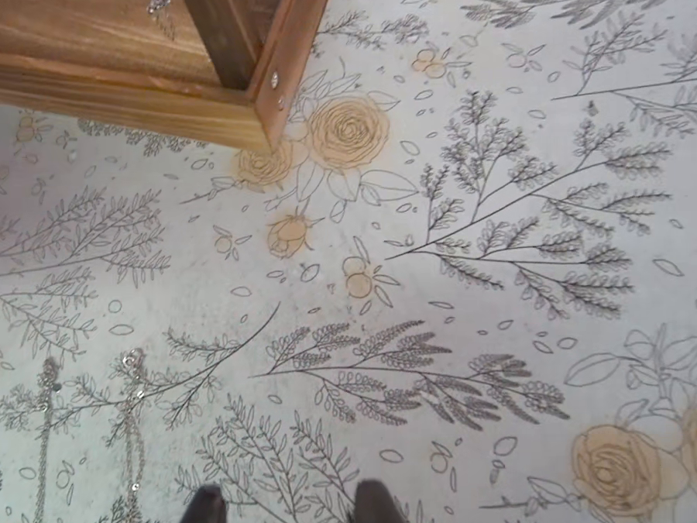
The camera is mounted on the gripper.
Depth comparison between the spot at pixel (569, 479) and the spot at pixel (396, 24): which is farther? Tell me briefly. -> The spot at pixel (396, 24) sits farther back.
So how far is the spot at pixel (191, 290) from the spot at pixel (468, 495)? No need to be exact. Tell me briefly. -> The distance is about 5 inches.
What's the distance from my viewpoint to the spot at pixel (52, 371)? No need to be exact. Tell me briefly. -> Close to 8 inches.
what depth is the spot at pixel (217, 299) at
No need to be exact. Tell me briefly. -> Estimated at 8 inches.
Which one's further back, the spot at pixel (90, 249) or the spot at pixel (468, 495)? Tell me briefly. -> The spot at pixel (90, 249) lies farther out.
